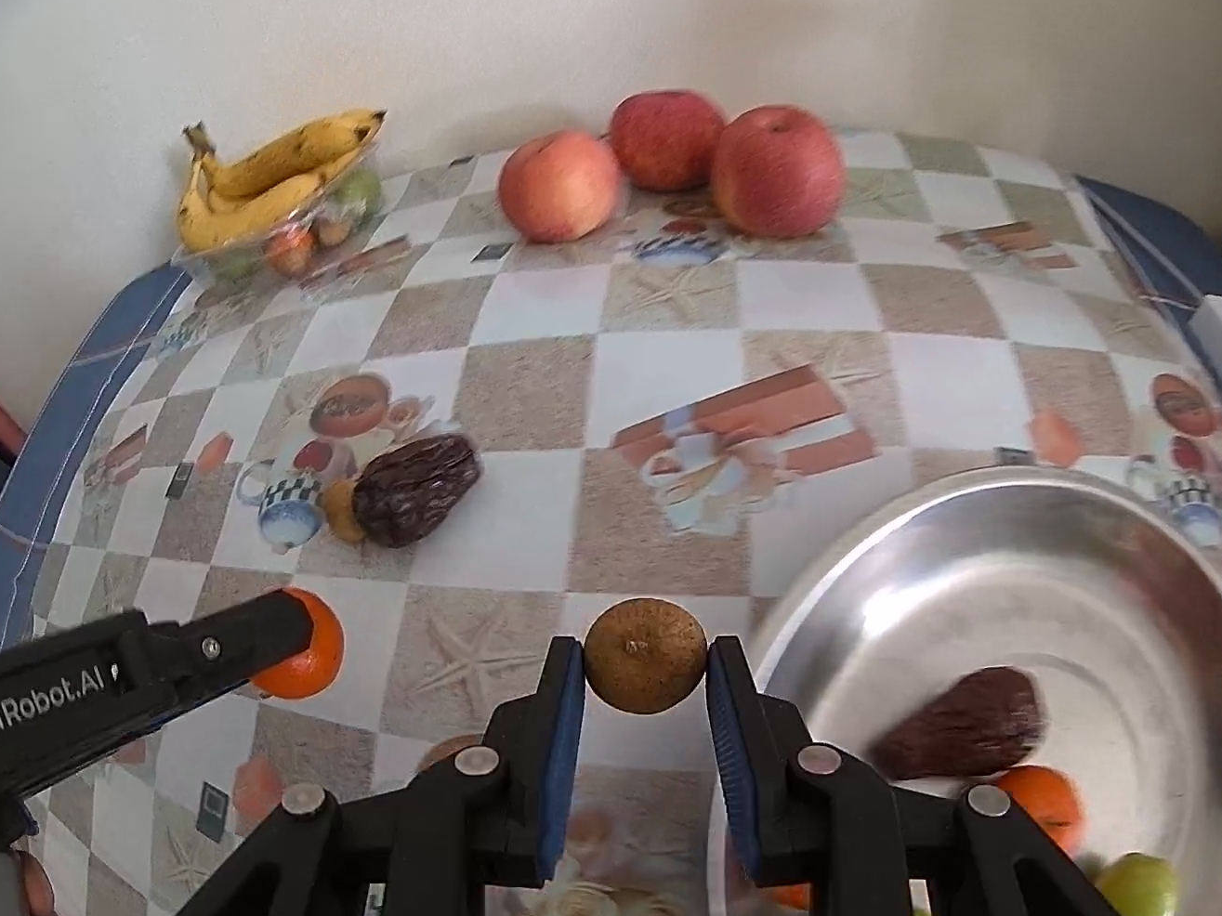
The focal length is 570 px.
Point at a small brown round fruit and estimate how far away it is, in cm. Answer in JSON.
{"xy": [644, 655], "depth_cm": 11.5}
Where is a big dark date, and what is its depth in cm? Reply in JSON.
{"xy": [414, 490], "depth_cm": 20.2}
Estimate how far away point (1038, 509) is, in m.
0.165
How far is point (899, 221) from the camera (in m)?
0.289
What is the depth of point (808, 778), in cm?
7.4
